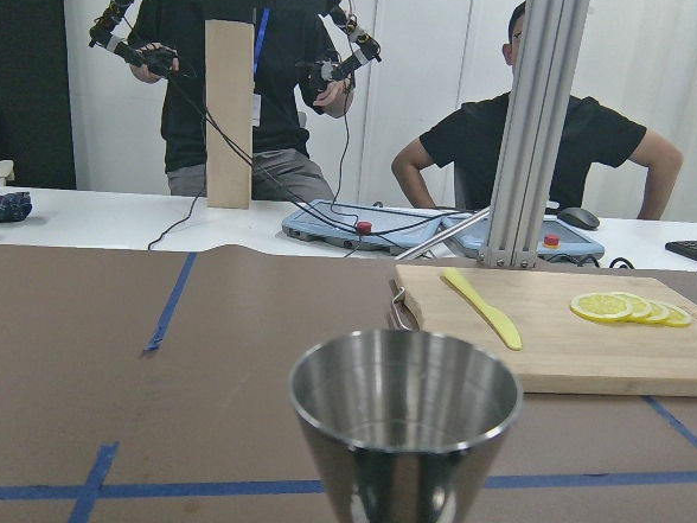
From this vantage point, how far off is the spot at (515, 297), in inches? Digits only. 22.8
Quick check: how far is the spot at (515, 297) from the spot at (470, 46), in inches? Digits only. 85.3
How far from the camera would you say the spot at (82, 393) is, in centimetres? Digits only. 39.0
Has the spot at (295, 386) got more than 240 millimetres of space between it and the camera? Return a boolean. False
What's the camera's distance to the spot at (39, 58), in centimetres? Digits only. 212.8
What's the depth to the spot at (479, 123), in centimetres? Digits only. 168.6
